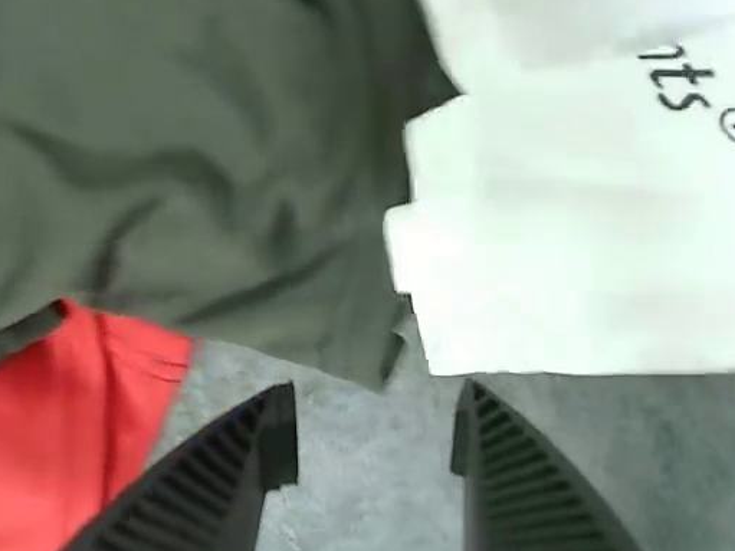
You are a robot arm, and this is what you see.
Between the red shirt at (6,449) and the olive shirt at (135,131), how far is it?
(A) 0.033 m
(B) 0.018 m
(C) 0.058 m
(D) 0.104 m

D

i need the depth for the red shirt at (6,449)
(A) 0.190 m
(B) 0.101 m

A

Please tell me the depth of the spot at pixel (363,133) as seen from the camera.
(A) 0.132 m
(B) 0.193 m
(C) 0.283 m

B

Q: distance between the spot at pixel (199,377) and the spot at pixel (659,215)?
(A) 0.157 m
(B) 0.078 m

A

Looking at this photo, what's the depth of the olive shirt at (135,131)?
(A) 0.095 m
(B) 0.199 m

B

